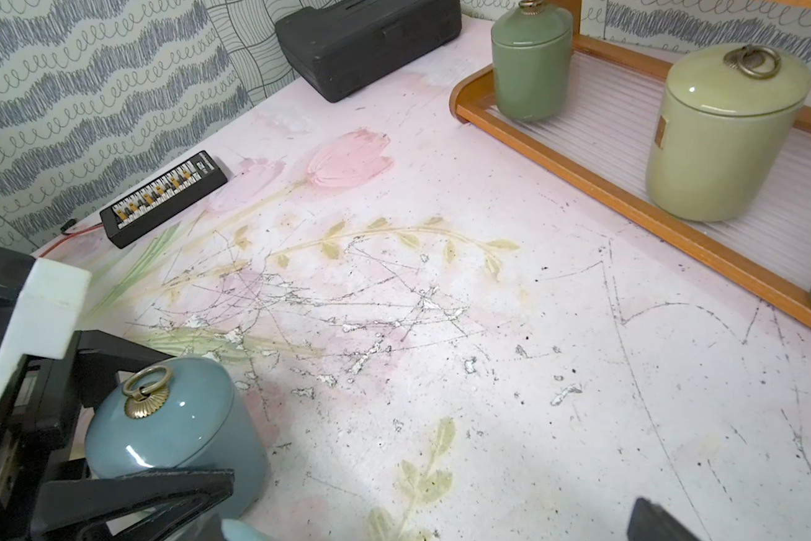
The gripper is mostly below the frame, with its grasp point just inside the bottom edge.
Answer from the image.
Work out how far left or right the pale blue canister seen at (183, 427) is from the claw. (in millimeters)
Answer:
I'd say 130 millimeters to the left.
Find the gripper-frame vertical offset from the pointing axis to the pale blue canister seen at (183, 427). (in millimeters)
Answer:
Move the gripper 70 millimeters down.
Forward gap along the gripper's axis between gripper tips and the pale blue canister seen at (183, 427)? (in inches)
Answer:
Looks like 4.1 inches.
